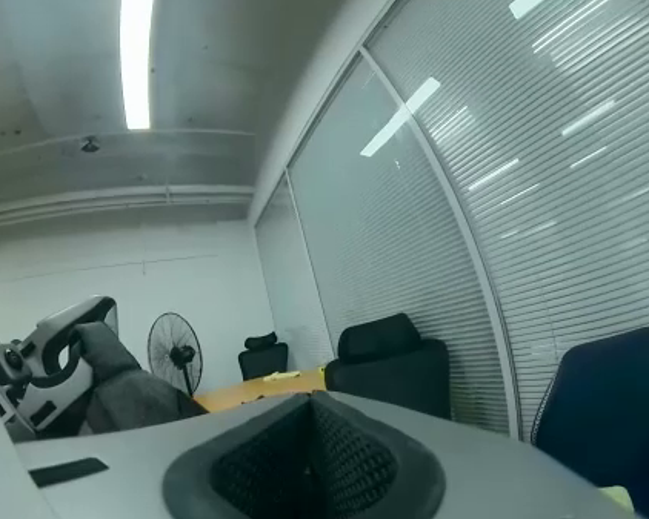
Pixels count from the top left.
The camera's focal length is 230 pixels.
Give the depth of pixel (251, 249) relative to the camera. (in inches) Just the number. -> 107.8
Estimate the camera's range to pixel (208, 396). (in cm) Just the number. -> 123.7
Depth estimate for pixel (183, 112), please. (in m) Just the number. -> 2.090
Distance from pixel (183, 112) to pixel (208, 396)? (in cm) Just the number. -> 276.1
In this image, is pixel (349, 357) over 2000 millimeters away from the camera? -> No.
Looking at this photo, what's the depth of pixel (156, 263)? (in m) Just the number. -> 2.232
